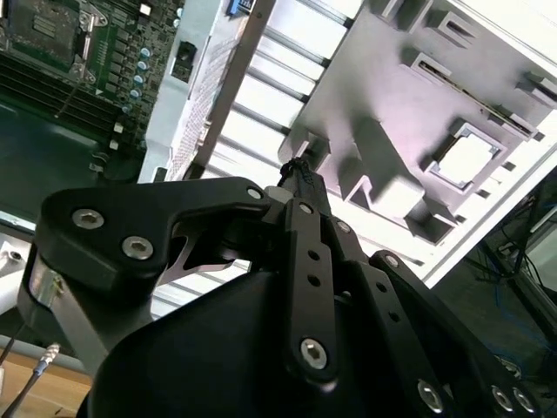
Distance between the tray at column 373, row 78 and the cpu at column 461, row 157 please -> 4.9 inches
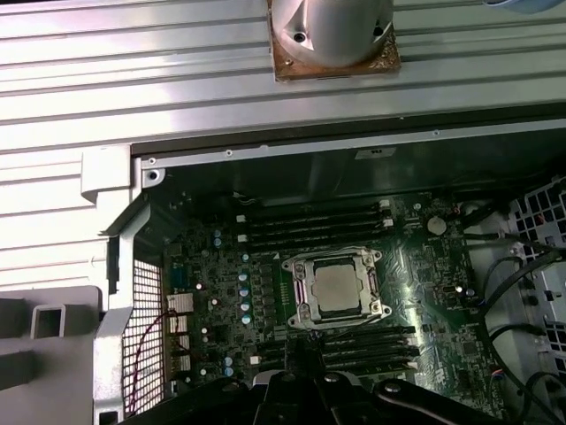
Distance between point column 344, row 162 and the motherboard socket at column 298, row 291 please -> 5.9 inches
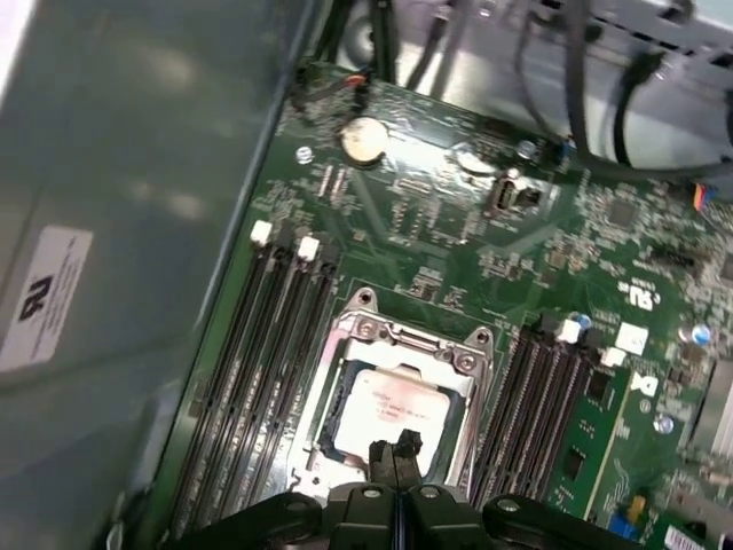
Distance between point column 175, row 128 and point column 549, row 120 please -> 7.0 inches
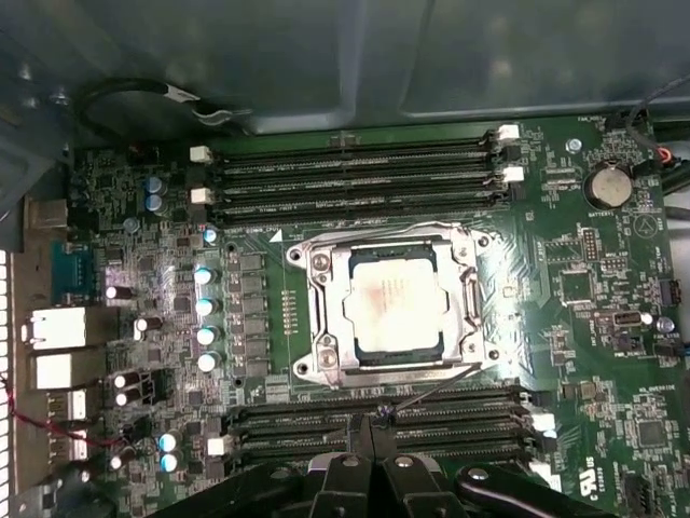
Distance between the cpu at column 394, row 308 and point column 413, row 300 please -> 0.4 inches
